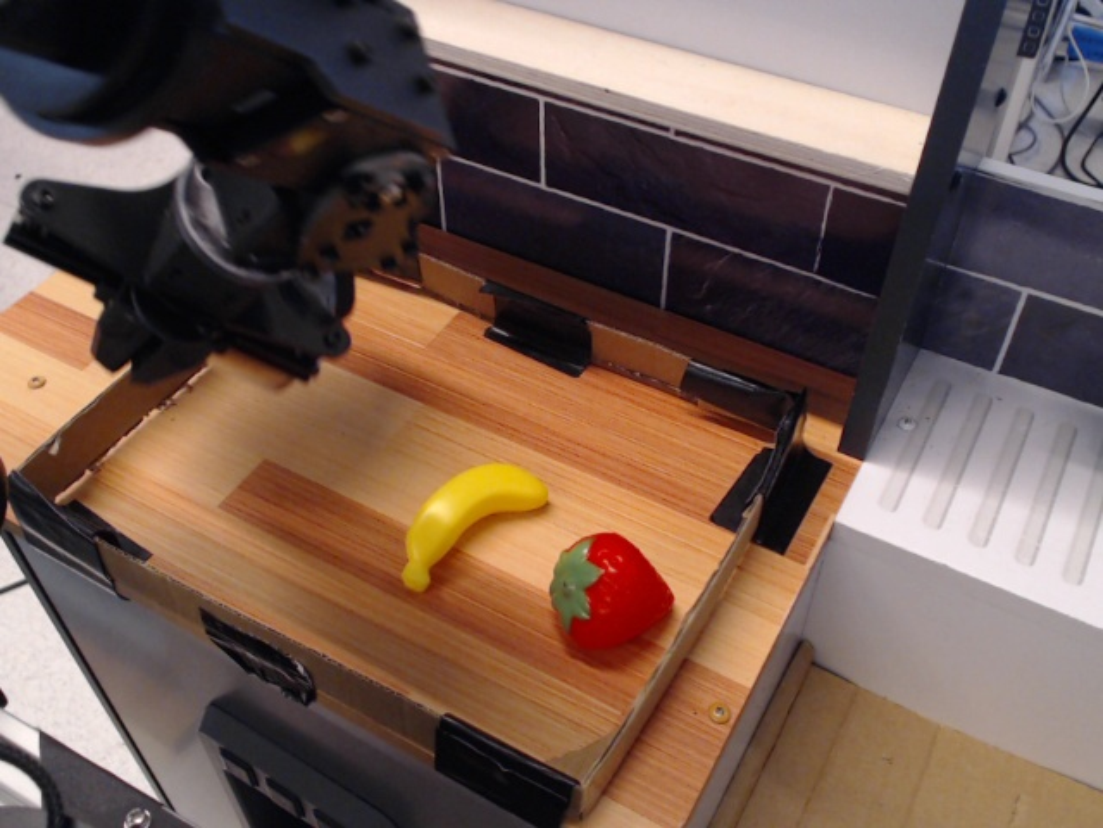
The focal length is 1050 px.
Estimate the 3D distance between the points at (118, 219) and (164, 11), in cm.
16.9
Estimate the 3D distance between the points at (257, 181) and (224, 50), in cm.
5.9
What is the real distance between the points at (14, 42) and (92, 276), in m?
0.19
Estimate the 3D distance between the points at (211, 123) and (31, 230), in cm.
13.8
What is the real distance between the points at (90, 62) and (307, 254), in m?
0.11
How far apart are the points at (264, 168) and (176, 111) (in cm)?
4.9
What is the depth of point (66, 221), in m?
0.30
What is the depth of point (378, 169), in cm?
22.7
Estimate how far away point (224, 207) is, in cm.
27.3
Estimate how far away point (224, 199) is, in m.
0.27
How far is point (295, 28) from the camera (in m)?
0.18
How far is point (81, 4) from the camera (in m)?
0.15
